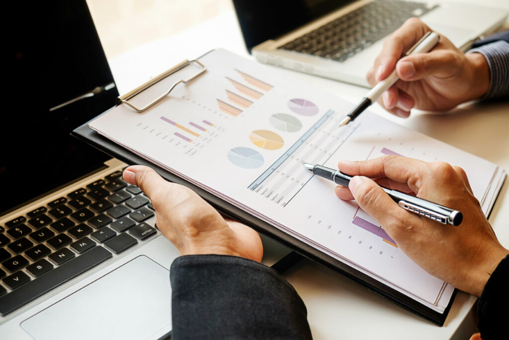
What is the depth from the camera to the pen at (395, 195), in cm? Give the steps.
Edges: (303, 165), (463, 219)
Real size across the line of sight ≈ 12.5 cm
Size in the image = √((463 − 303)² + (219 − 165)²) = 169 px
Focal length ≈ 660 px
Distance = focal length × real size / size in the image = 660 × 12.5 / 169 = 48.8 cm
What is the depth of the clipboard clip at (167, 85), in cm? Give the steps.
Edges: (127, 106), (202, 64)
Real size across the line of sight ≈ 7.8 cm
Size in the image = √((202 − 127)² + (106 − 64)²) = 86 px
Distance = focal length × real size / size in the image = 660 × 7.8 / 86 = 59.9 cm
